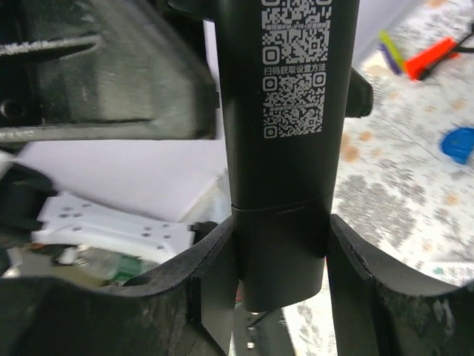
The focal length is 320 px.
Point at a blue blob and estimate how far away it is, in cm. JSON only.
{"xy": [459, 140], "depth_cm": 40.8}
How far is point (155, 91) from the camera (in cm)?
6.9
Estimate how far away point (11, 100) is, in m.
0.10
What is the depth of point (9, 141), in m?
0.09
